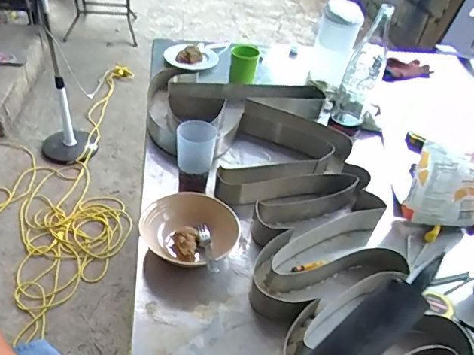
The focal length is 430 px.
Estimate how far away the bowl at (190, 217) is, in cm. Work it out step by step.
Endpoints: (138, 228), (240, 228)
Physical size ≈ 17.7 cm
Apparent size = 240 - 138 = 102 px
Depth = focal length * physical size / apparent size = 430 * 17.7 / 102 = 74.6 cm
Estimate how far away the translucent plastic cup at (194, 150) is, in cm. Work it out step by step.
Endpoints: (197, 120), (197, 174)
Physical size ≈ 10.2 cm
Apparent size = 174 - 120 = 54 px
Depth = focal length * physical size / apparent size = 430 * 10.2 / 54 = 81.2 cm
